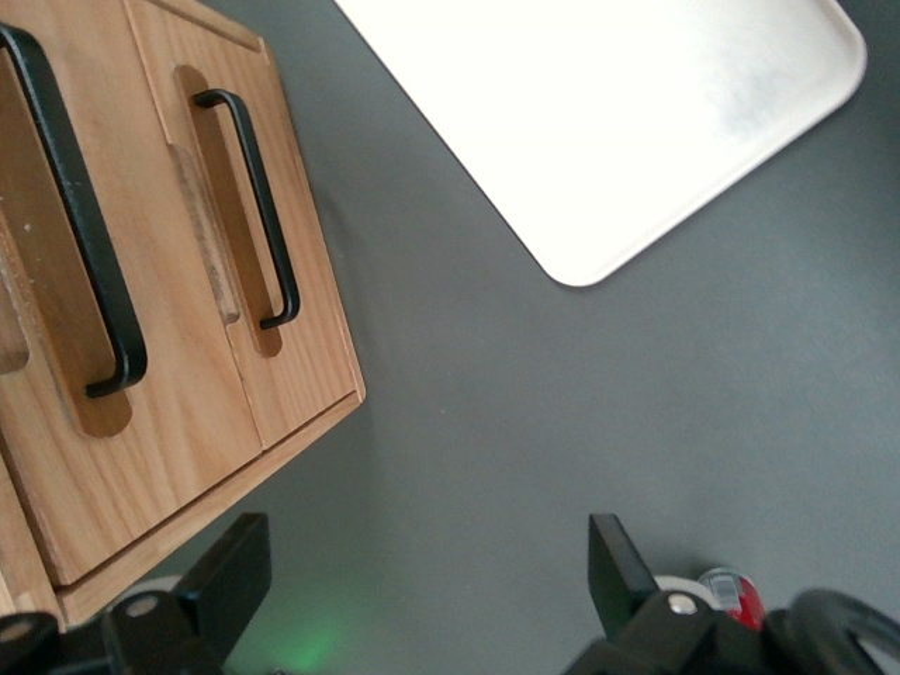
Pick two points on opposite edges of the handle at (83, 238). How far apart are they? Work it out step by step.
Real span: about 15.9 cm
Edges: (34, 38), (120, 390)
Apparent span = sqrt((120 - 34)^2 + (390 - 38)^2) = 362 px
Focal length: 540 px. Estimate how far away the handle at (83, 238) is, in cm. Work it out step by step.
Distance = focal length * real span / apparent span = 540 * 15.9 / 362 = 23.7 cm
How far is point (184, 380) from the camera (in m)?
0.319
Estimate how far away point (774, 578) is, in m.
0.475
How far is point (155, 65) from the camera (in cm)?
34.4
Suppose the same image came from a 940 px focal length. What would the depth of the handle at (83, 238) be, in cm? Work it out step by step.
Distance = focal length * real span / apparent span = 940 * 15.9 / 362 = 41.3 cm
